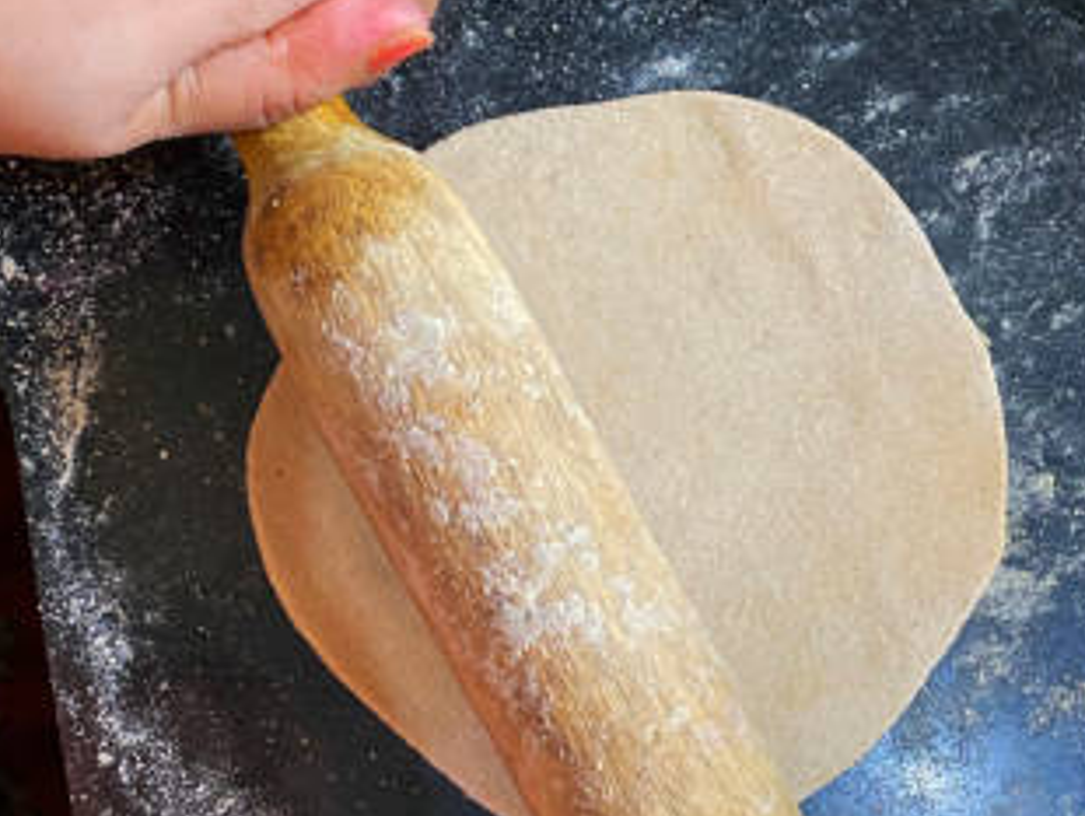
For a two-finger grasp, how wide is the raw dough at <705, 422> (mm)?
157 millimeters.

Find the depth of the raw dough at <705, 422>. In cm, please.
45.7 centimeters.

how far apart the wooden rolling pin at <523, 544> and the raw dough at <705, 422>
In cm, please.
7.6 centimeters.

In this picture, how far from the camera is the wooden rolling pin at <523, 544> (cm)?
39.6 centimeters.

